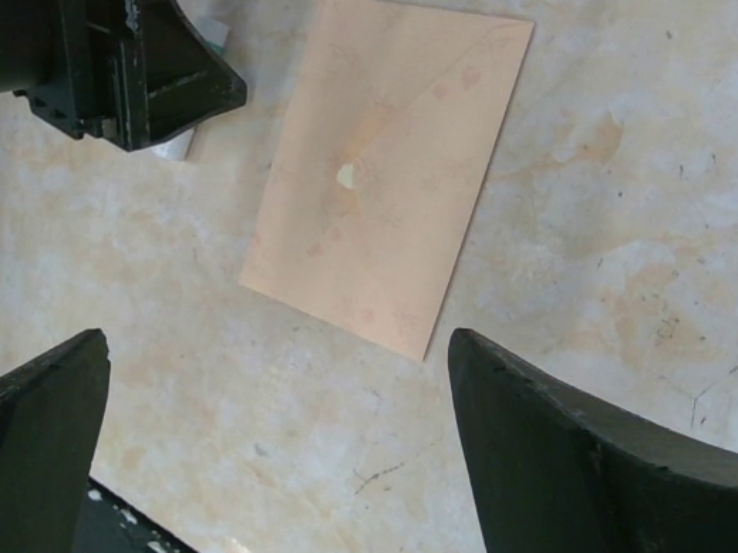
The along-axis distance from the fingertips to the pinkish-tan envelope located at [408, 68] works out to 18 centimetres.
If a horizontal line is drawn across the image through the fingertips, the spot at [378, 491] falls below it.
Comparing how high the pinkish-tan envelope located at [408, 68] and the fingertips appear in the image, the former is higher.
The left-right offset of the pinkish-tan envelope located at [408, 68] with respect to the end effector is 6 centimetres right.
